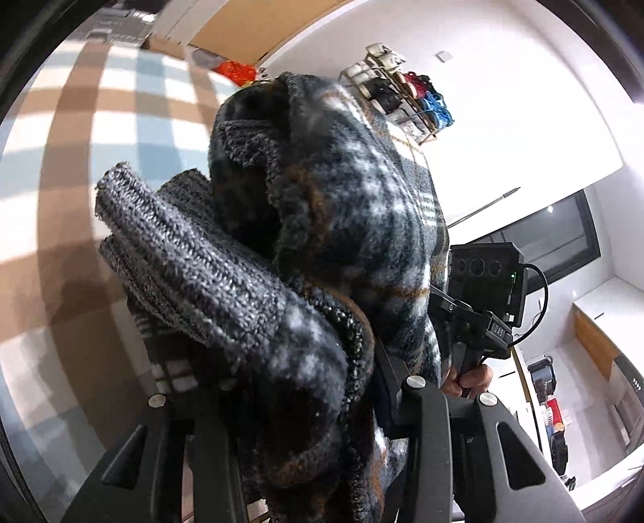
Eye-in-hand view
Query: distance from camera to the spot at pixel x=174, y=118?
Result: 260 mm
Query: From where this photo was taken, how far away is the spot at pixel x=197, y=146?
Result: 286 mm
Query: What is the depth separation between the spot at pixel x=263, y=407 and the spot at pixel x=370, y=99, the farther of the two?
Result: 945 mm
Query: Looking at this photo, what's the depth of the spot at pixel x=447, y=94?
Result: 1043 mm
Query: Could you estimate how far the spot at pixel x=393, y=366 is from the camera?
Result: 88 mm
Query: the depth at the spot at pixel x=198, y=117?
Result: 302 mm
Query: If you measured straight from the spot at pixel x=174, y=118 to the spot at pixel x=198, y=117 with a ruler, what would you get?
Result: 51 mm
